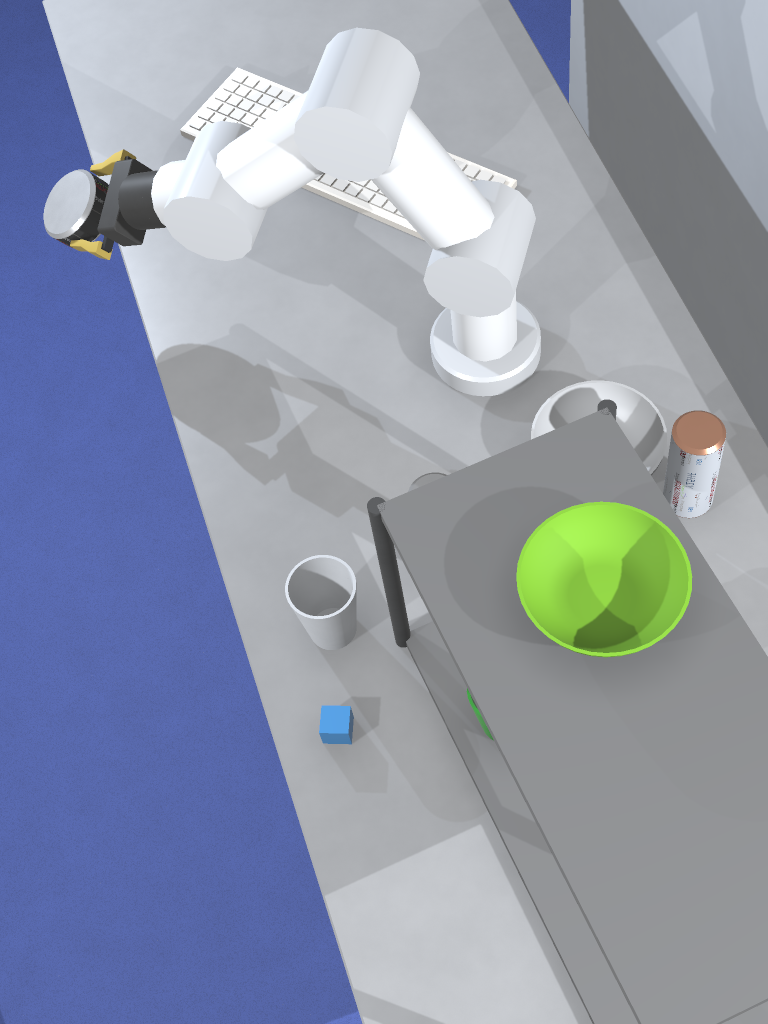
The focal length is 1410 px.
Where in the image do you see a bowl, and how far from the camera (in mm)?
[604, 579], 1165 mm

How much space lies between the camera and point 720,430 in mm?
1400

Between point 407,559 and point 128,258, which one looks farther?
point 128,258

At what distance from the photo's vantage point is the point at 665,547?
1151 mm

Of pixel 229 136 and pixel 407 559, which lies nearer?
pixel 407 559

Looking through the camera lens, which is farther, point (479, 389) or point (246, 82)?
point (246, 82)

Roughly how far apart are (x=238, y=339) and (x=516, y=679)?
0.706 metres

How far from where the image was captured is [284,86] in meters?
1.872

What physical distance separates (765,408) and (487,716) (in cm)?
115.6

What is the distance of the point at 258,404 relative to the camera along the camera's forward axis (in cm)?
163.4

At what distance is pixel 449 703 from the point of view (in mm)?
1411

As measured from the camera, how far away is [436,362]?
1.608m

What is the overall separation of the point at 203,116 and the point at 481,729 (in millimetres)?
928

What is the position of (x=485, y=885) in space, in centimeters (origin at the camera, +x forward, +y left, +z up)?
(133.1, -9.6, -35.2)

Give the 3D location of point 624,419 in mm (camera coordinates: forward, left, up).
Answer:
(1560, -266, 102)

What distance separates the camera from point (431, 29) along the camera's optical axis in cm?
191.9

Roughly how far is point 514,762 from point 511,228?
0.599m

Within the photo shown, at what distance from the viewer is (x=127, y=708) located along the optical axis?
93.10 inches

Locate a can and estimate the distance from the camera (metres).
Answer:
[75,207], 1.586 metres
